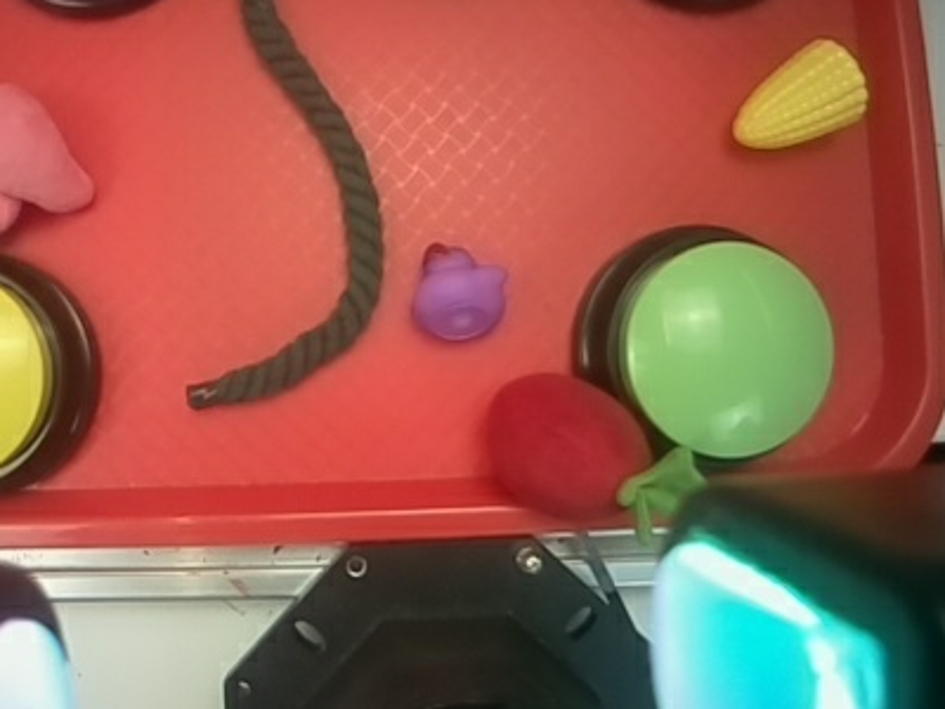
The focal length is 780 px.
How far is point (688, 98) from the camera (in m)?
0.293
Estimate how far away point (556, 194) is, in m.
0.293
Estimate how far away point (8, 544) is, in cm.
28.2
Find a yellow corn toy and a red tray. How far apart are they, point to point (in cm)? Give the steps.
Yellow corn toy: at (804, 98), depth ≈ 27.5 cm
Red tray: at (551, 135), depth ≈ 29.4 cm
Gap in the image plane ≈ 8.9 cm
Depth gap = 29.4 − 27.5 = 1.9 cm
Straight-line distance = √(gap in the image plane² + depth gap²) = √(8.9² + 1.9²) = 9.1 cm
